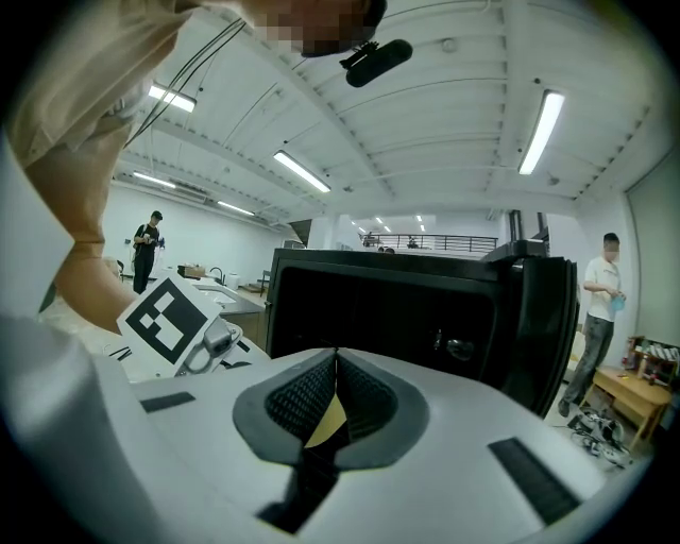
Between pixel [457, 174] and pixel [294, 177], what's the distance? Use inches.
Roughly 135.9 inches.
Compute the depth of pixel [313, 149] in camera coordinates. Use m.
Roughly 2.378 metres.
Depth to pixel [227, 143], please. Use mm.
Roughly 2125 millimetres.
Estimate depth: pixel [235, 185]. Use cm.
Roughly 383.6 centimetres.
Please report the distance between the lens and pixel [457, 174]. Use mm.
Roughly 2276 millimetres.
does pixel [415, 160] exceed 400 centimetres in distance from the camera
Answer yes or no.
No.
